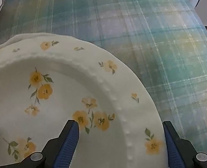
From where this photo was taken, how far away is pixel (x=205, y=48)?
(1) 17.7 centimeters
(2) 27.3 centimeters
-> 1
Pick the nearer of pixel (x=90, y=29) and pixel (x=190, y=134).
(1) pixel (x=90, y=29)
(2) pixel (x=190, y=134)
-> 2
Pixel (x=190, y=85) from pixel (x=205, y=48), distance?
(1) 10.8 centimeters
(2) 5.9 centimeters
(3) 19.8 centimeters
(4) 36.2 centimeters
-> 2
